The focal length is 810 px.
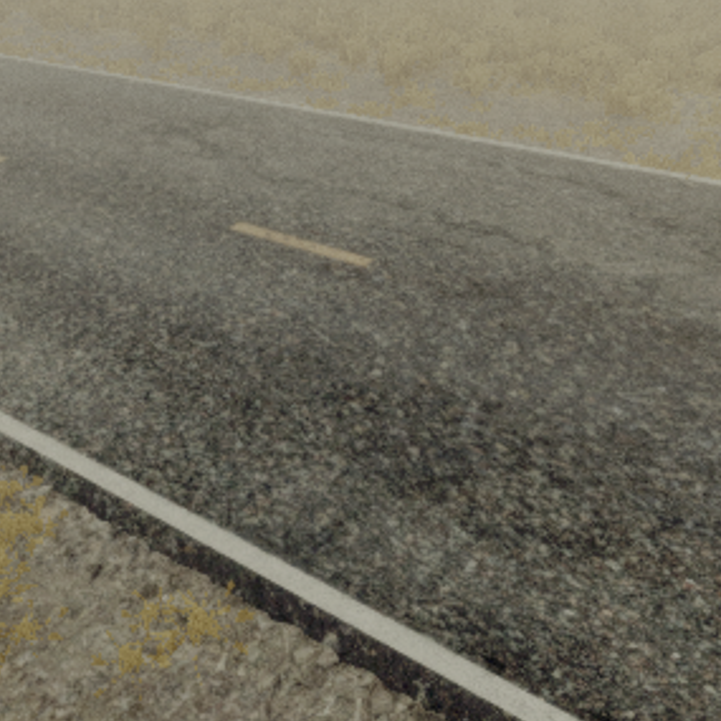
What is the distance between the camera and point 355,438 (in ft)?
20.8

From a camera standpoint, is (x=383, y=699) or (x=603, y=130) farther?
(x=603, y=130)

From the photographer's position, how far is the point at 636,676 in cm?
475

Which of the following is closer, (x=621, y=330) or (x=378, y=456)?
(x=378, y=456)

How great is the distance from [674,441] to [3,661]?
500cm

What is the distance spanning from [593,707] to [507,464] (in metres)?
1.93

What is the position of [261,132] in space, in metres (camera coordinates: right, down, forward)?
(-1.44, -3.11, 11.55)

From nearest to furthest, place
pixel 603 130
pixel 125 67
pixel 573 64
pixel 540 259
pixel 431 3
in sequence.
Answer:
pixel 540 259 → pixel 603 130 → pixel 573 64 → pixel 125 67 → pixel 431 3

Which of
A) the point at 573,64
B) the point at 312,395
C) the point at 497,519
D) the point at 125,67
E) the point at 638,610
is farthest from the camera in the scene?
the point at 125,67

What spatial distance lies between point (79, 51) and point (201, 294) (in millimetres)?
9838

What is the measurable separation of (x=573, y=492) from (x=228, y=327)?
11.3ft

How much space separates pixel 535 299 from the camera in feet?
25.7

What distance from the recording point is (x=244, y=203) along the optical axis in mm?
9647

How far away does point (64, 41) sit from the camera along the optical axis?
1654 cm

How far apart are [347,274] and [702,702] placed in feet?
16.5

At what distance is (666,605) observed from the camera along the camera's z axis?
16.8 feet

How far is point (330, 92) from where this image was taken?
1338 cm

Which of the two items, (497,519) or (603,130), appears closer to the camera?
(497,519)

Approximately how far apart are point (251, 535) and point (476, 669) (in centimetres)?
179

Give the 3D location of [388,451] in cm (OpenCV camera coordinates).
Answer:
(18, 72, 624)

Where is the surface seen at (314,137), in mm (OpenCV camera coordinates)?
(-688, -2960, 11349)

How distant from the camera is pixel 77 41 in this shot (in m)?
16.5

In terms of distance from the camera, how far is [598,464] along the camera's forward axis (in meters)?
6.09
